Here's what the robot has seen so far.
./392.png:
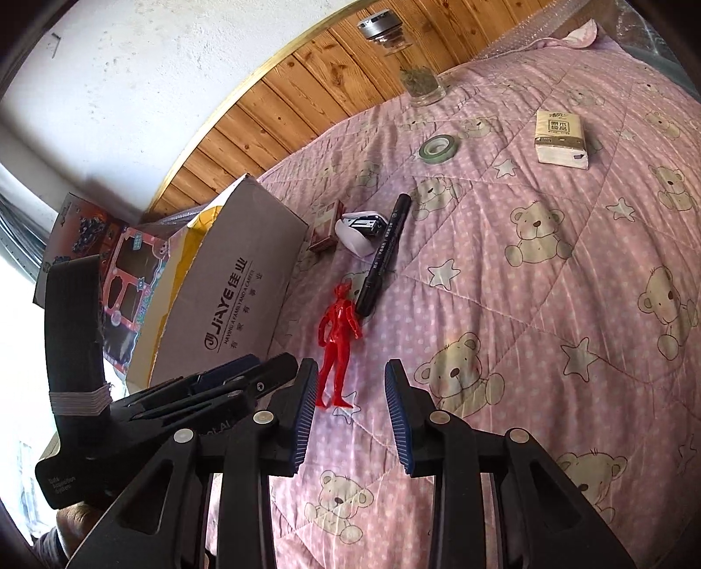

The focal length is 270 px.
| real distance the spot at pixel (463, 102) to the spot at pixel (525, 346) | 36.6 centimetres |
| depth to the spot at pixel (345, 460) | 18.4 centimetres |
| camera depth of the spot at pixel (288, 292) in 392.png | 32.8 centimetres |
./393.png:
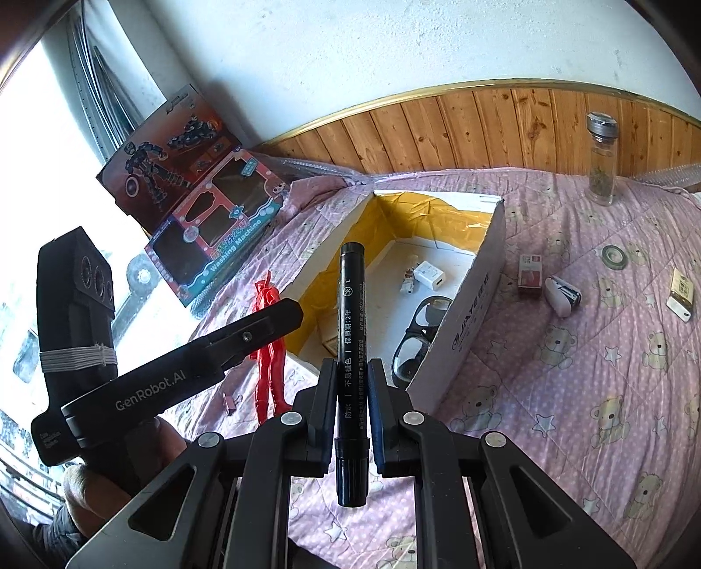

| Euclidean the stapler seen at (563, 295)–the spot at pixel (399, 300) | 25.2 centimetres |
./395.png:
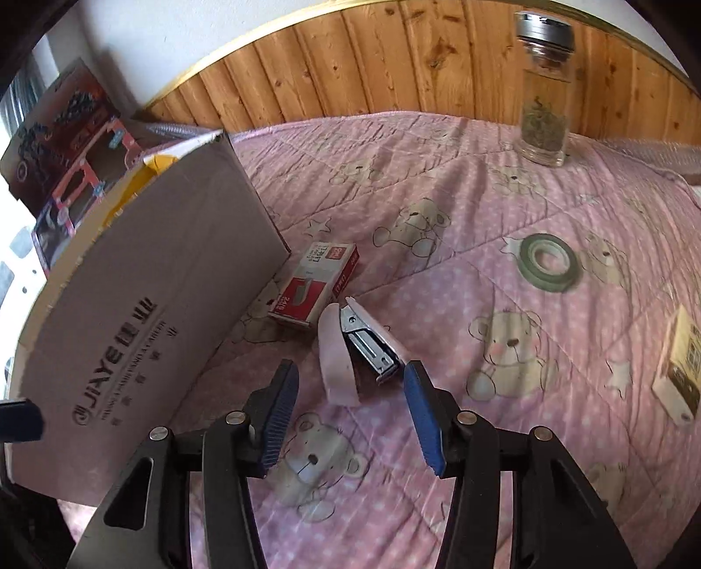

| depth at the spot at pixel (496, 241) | 18.2 centimetres |
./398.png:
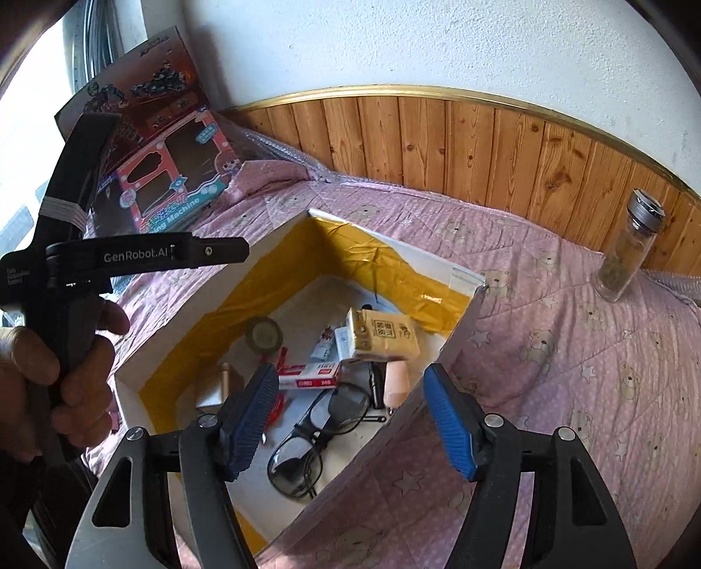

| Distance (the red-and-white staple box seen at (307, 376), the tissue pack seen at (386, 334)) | 9.2 centimetres |
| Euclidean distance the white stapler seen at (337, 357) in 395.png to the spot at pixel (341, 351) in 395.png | 0.4 centimetres |
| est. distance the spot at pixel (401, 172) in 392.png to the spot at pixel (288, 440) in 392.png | 31.8 centimetres |
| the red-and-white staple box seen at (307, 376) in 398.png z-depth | 26.8 centimetres |
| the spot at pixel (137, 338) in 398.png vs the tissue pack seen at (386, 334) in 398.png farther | the spot at pixel (137, 338) in 398.png |
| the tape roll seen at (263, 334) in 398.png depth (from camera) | 33.3 centimetres |
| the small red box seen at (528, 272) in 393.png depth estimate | 32.9 centimetres |
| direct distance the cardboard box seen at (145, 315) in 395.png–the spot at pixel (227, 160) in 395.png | 10.8 centimetres |
